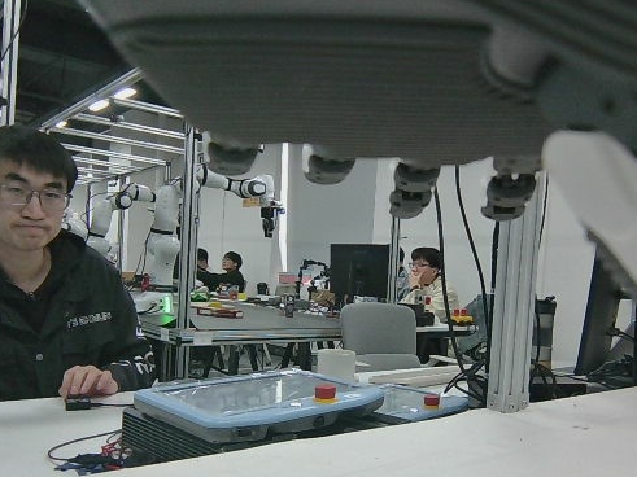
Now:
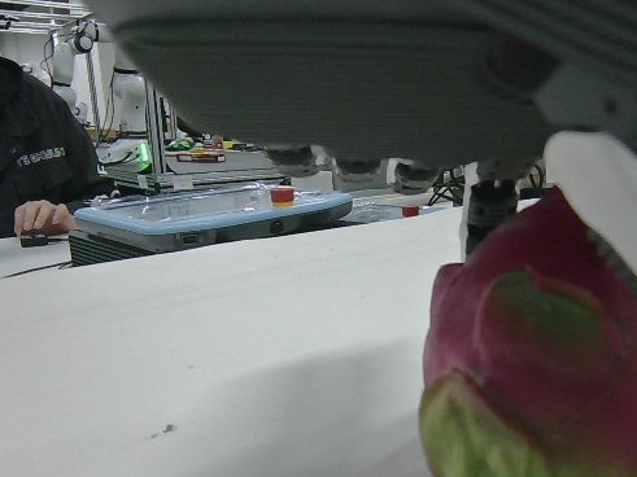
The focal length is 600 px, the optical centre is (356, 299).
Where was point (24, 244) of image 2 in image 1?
[68, 407]
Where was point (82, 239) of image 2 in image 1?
[137, 417]
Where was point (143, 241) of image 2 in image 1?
[200, 431]
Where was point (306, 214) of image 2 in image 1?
[346, 410]
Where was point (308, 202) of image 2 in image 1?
[347, 399]
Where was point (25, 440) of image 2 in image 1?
out of view
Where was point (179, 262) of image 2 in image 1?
[244, 464]
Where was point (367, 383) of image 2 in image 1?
out of view
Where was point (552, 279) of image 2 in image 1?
out of view
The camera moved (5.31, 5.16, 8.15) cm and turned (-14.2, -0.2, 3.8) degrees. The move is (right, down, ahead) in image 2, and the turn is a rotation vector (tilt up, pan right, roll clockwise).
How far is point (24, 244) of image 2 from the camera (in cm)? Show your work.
In image 1: (68, 407)
Lens distortion: small
With the camera's turn undone = (68, 407) rotated by (14.2, 0.2, -3.8) degrees = (78, 276)
Parallax in x = 78 - 24 = 54 px
Pixels from centre = 78 - 356 = -278 px
Depth = (focal length × move right - pixels from centre × move ahead) / parallax = (600 × 5.31 - (-278) × 8.15) / 54 = (3186 - (-2265.7)) / 54 = 5451.7 / 54 = 101.0 cm
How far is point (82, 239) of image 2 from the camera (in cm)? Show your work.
In image 1: (137, 417)
Lens distortion: small
With the camera's turn undone = (137, 417) rotated by (14.2, 0.2, -3.8) degrees = (147, 281)
Parallax in x = 147 - 82 = 65 px
Pixels from centre = 147 - 356 = -209 px
Depth = (focal length × move right - pixels from centre × move ahead) / parallax = (600 × 5.31 - (-209) × 8.15) / 65 = (3186 - (-1703.35)) / 65 = 4889.35 / 65 = 75.2 cm
